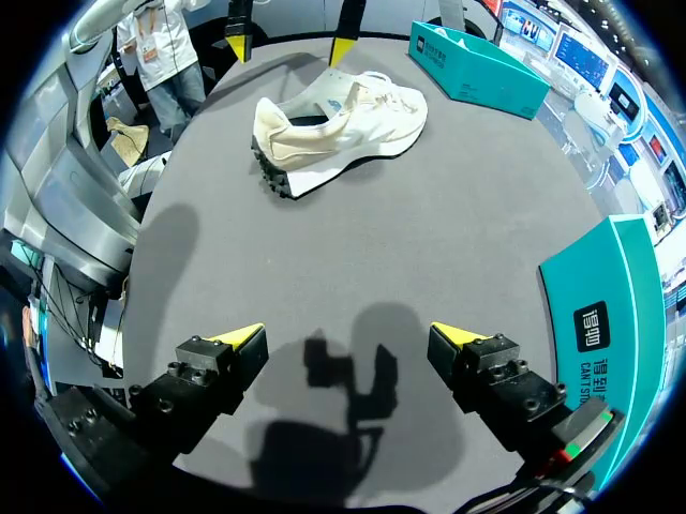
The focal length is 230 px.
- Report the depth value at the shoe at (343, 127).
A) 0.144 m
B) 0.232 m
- B
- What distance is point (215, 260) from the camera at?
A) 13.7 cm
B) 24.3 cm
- B
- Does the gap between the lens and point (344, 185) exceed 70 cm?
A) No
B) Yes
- A
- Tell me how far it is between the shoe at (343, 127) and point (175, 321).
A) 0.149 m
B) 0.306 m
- B
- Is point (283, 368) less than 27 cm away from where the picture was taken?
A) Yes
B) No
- A
